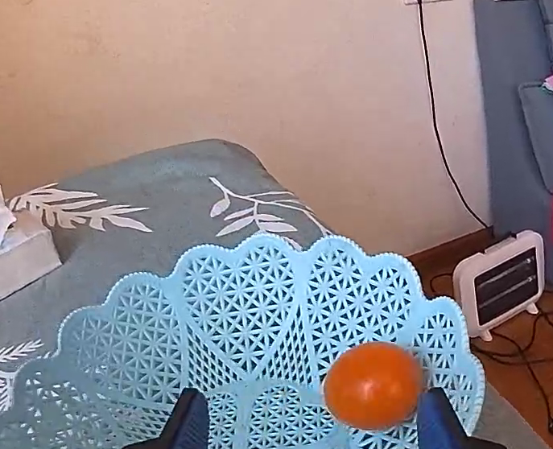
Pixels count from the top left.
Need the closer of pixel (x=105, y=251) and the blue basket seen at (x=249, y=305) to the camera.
The blue basket seen at (x=249, y=305).
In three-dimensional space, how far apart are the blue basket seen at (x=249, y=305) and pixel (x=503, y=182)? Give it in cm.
143.2 cm
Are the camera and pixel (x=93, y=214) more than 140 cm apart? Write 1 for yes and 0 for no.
0
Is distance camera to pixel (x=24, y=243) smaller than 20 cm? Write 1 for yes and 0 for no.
0
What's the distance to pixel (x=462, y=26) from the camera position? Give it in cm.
Depth: 136.3 cm.
